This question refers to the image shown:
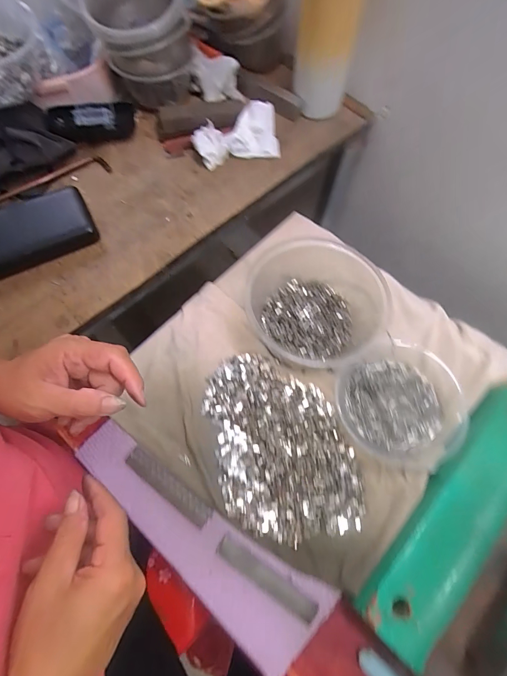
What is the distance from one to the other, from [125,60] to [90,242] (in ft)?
0.76

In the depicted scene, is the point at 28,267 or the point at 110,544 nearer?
the point at 110,544

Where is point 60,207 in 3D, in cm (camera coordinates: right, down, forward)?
(-22.2, -15.0, 39.4)

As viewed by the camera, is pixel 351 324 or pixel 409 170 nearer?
pixel 351 324

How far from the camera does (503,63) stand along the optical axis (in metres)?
0.46

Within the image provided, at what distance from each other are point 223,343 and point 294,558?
0.22 metres

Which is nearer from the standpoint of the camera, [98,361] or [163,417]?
[98,361]

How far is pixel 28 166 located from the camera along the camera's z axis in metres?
0.41

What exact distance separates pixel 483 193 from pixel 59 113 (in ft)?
2.37

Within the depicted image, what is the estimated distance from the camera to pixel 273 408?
0.35m

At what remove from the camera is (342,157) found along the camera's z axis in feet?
1.70

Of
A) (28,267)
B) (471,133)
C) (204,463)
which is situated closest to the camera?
(204,463)

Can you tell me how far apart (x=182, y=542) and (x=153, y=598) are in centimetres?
27.0

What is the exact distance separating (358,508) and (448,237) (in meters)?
0.62

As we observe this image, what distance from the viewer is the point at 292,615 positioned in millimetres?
299

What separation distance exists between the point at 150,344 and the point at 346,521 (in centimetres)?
27.0

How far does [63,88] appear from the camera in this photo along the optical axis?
0.42m

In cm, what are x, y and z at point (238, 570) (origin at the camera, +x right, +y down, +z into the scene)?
(-1.4, 21.2, 31.2)

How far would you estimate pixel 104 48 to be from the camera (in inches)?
16.49

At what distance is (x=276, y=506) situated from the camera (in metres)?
0.32

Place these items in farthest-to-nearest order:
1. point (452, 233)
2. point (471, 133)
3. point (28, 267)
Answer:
1. point (452, 233)
2. point (471, 133)
3. point (28, 267)

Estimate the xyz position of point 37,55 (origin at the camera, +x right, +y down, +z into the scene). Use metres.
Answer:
(-0.261, -0.340, 0.412)

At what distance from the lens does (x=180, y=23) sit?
0.42 m
